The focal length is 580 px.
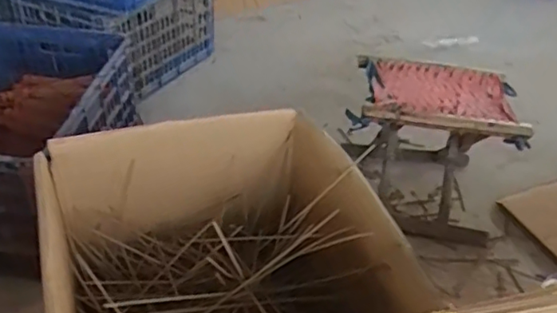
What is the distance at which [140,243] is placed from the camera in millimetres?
799

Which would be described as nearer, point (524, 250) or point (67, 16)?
point (524, 250)

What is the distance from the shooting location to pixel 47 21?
1.463 m

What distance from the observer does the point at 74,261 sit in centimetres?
71.0

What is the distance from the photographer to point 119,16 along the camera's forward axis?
1.309m

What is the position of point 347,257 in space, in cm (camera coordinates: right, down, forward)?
(7.7, 11.3, 64.9)

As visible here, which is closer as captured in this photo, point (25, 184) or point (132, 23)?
point (25, 184)

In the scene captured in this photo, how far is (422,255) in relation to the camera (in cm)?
114.6

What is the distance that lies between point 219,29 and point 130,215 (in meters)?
0.964

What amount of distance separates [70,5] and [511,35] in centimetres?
134.0

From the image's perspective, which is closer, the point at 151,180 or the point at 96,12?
the point at 151,180

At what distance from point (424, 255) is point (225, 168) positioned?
500mm

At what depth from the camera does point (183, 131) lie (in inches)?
31.08

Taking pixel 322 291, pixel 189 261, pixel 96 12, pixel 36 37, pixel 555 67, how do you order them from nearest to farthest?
pixel 322 291, pixel 189 261, pixel 96 12, pixel 36 37, pixel 555 67

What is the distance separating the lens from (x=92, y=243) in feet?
2.530

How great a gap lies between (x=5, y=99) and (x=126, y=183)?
1.892 feet

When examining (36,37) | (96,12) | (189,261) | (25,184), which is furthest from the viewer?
(36,37)

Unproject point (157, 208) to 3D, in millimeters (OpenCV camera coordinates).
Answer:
(-181, 77, 867)

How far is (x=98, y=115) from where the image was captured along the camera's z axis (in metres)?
1.115

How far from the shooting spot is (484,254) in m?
1.146

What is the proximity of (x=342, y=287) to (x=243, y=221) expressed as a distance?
216mm

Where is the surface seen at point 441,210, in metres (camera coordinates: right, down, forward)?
(0.339, 0.112, 1.201)

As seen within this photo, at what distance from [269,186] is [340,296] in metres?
0.224
